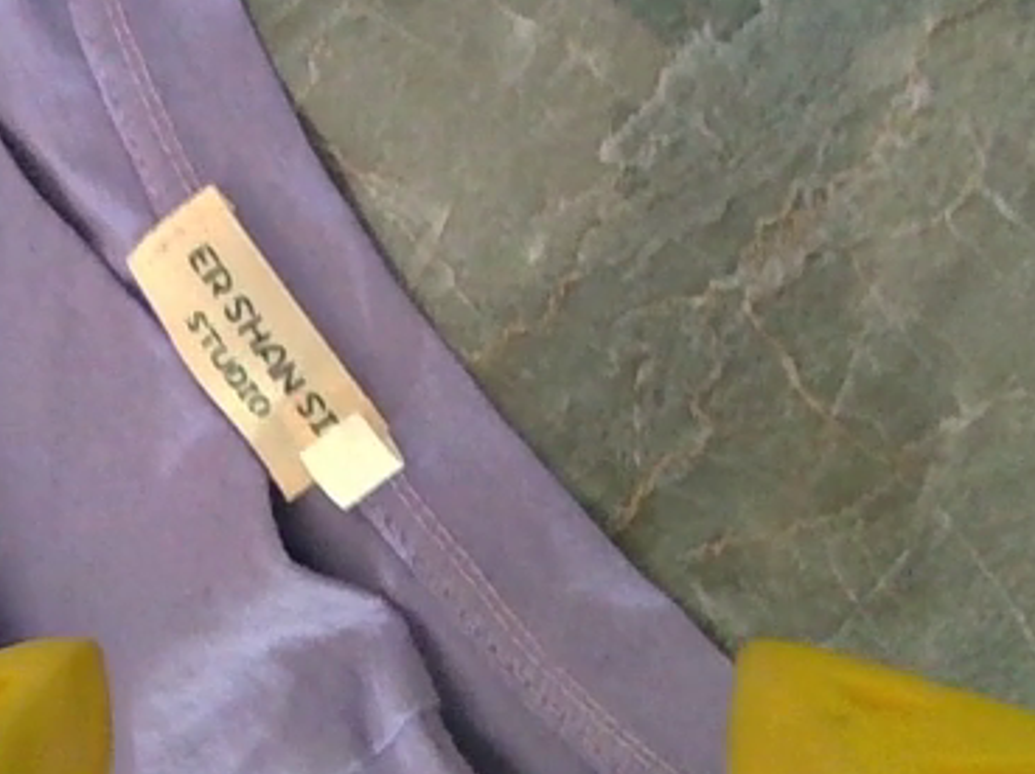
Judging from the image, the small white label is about 4.5 centimetres long.
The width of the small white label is 1.7 centimetres.
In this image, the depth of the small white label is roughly 14.3 centimetres.
